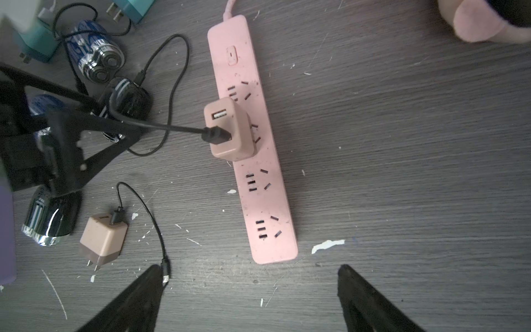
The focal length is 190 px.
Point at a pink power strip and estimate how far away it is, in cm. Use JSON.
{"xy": [257, 172], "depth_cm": 17.9}
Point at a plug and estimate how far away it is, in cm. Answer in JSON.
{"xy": [104, 235], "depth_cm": 22.2}
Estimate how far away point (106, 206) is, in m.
0.256
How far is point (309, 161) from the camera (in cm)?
19.4
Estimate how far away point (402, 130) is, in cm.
17.5
